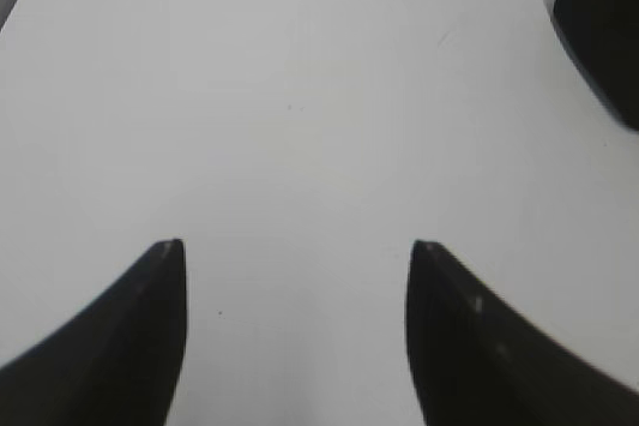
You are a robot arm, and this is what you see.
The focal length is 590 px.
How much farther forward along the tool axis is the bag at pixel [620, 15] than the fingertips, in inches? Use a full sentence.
Depth-wise, along the approach, the bag at pixel [620, 15] lies in front of the fingers by 13.1 in.
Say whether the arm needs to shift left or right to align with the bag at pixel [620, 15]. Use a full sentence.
Aligning the TCP with the bag at pixel [620, 15] requires a shift to the right.
